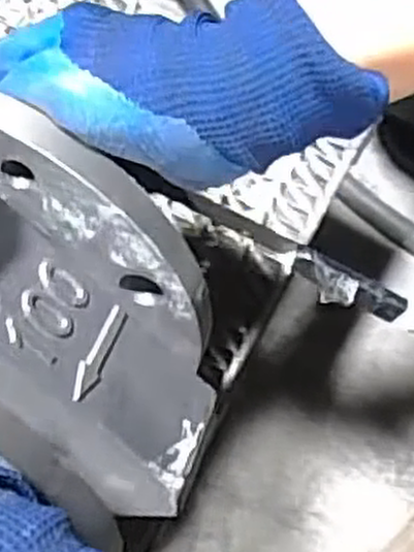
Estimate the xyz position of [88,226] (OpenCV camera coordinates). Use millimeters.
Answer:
(-45, -19, 303)

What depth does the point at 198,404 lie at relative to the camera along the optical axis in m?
0.32

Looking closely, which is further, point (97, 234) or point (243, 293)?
point (243, 293)

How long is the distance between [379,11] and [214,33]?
55mm

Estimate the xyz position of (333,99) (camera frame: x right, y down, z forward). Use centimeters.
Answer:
(4.2, -6.0, 27.6)

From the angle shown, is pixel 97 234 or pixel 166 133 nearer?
pixel 166 133

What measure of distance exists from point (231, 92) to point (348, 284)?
0.12 metres

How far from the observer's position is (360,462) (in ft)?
2.22

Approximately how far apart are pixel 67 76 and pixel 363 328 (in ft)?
1.57

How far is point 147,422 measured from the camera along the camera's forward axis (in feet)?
0.98

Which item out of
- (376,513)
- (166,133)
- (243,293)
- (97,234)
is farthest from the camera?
(376,513)

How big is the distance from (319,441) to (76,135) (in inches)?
17.66

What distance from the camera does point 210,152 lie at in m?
0.28

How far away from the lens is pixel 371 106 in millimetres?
282

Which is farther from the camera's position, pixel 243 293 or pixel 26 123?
pixel 243 293

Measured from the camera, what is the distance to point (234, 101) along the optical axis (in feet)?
0.89

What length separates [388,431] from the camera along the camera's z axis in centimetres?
68.4

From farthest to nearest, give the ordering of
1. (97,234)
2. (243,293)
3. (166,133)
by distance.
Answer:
(243,293) > (97,234) > (166,133)

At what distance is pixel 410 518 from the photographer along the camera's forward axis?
668 millimetres

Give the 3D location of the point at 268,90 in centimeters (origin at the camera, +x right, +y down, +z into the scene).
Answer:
(2.0, -6.2, 27.0)

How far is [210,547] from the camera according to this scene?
2.119ft

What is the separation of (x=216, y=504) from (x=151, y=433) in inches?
14.61

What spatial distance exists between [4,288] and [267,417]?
0.43 meters
